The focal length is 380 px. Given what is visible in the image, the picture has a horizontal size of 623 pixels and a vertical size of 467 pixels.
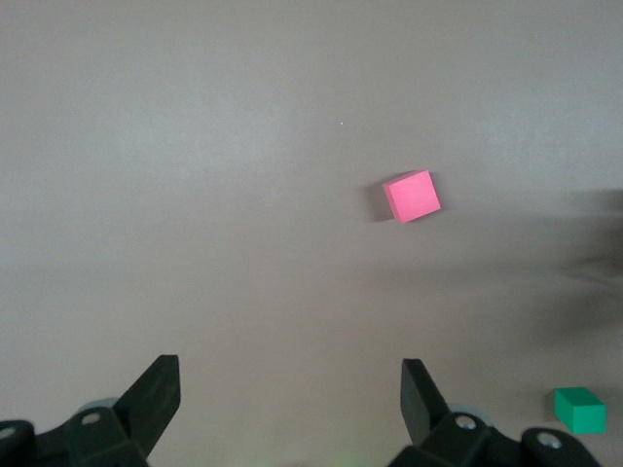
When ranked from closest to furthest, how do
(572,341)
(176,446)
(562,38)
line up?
(562,38) < (572,341) < (176,446)

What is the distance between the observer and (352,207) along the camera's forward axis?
60.3 centimetres

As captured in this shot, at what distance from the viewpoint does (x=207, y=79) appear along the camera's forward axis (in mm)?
578

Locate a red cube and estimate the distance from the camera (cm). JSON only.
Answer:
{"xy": [411, 196], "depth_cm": 53.7}

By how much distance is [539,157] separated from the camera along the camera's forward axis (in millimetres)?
578

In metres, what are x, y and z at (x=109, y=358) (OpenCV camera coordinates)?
(-0.364, 0.215, 0.665)

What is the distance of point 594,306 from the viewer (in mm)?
615

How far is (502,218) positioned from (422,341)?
0.24m

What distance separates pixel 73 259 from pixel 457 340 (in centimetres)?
66.4

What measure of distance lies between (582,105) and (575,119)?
2.1 centimetres

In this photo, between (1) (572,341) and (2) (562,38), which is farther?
(1) (572,341)

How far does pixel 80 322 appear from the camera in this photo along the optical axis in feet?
2.15

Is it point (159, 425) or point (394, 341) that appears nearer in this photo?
point (159, 425)

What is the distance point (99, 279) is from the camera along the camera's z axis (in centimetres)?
64.1

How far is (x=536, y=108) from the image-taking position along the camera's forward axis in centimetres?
56.6

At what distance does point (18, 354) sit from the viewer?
2.202 ft

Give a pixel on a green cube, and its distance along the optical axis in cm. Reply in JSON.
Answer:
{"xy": [581, 410], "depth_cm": 59.9}

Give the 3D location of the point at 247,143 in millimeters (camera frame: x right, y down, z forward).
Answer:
(-105, -148, 592)

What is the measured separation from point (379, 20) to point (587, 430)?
28.45 inches
